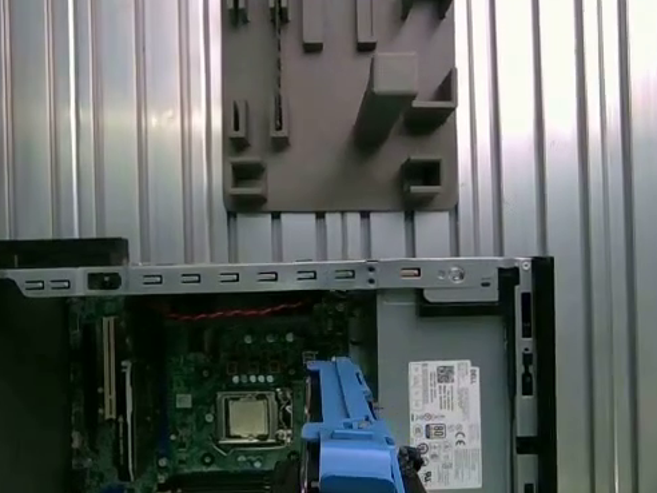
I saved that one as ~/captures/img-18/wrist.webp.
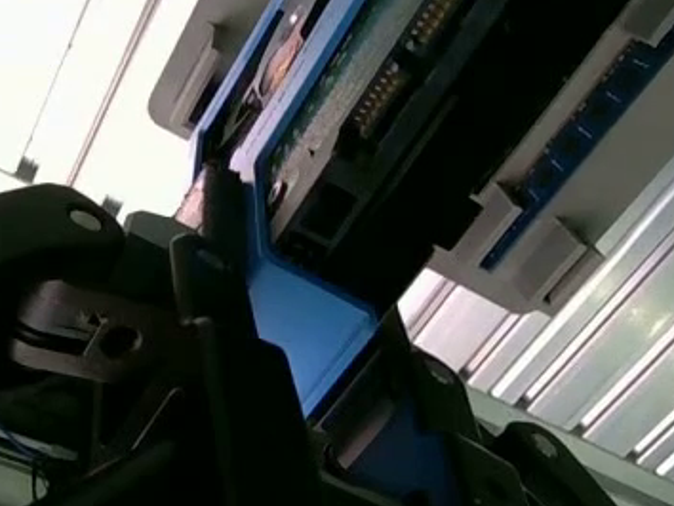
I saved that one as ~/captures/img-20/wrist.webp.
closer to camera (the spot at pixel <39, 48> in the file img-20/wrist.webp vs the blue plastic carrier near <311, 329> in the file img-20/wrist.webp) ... The blue plastic carrier near <311, 329> in the file img-20/wrist.webp
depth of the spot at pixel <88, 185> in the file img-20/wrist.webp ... 33 centimetres
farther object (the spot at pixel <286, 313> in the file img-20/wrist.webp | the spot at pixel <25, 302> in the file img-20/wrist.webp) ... The spot at pixel <286, 313> in the file img-20/wrist.webp
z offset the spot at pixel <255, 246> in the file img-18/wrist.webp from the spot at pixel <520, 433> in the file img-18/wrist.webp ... 16 centimetres
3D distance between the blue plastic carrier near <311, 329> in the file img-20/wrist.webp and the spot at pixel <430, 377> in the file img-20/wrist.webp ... 2 centimetres
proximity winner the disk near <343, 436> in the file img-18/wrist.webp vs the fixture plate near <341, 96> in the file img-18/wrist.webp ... The disk
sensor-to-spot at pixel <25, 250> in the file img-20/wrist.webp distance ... 9 centimetres
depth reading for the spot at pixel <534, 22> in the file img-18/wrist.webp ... 49 centimetres
